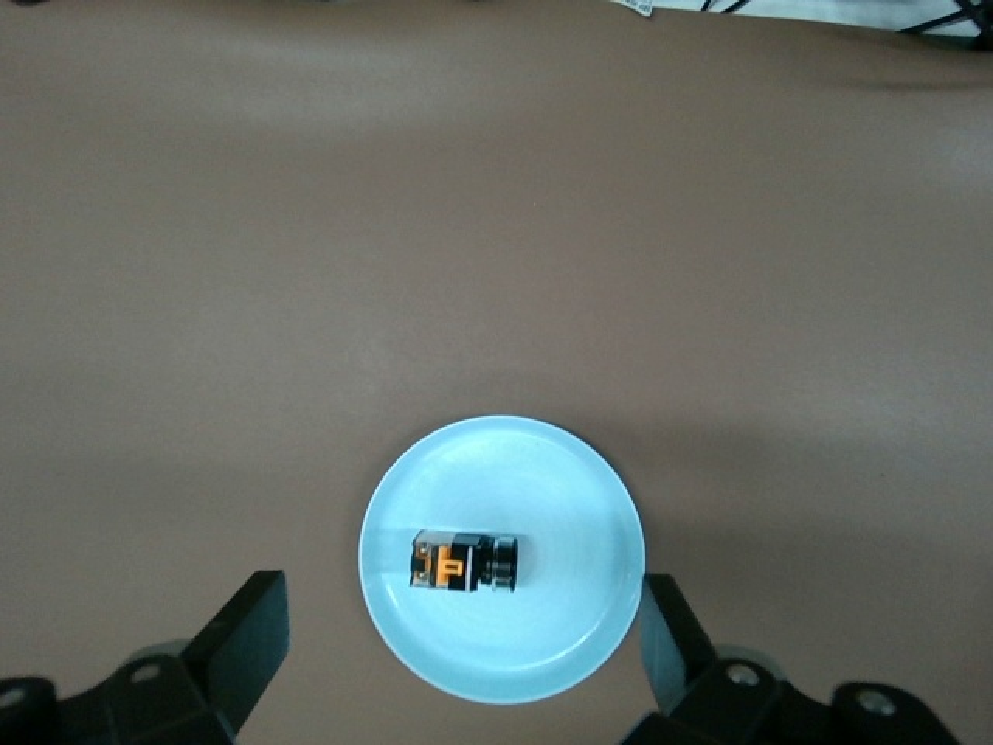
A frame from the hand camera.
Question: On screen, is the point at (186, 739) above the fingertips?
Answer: No.

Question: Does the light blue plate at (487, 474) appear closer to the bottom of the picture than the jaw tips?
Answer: No.

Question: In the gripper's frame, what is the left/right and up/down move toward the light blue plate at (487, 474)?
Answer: The alignment correction needed for the light blue plate at (487, 474) in the end effector's frame is 0.1 centimeters to the right and 2.3 centimeters down.

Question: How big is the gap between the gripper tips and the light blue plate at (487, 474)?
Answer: The light blue plate sits 24.2 centimeters from the gripper's fingertips.

